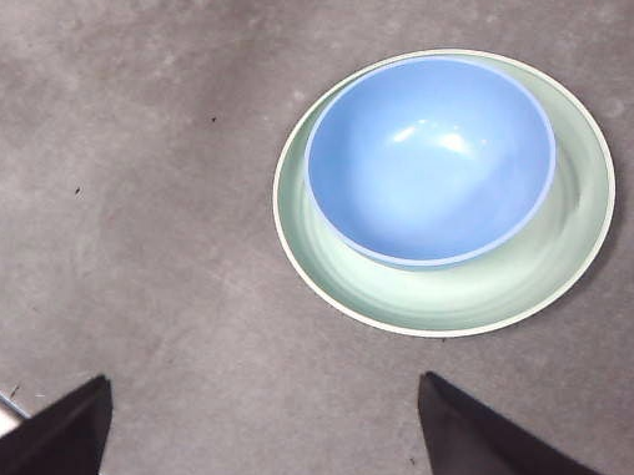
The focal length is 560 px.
(1) Tell me which is closer to the gripper: the plate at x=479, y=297 or the bowl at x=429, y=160. Reply in plain English.
Solution: Nearer: the plate
